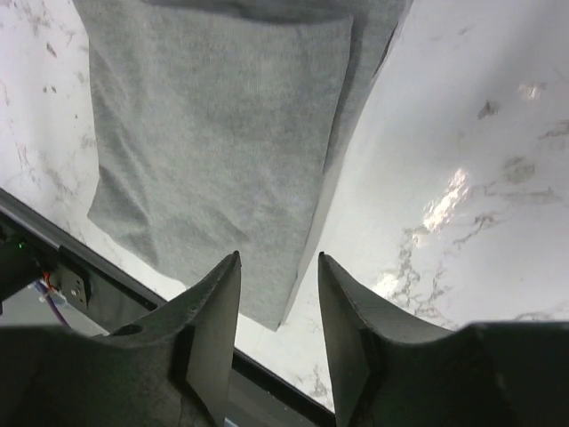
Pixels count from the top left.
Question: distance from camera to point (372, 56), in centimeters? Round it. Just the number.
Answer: 16

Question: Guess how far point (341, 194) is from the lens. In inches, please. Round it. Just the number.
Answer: 8

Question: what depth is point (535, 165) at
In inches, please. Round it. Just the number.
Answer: 6

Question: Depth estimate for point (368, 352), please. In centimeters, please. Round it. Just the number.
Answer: 6

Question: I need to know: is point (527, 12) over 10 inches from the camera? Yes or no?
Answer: no

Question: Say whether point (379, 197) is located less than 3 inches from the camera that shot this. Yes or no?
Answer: no

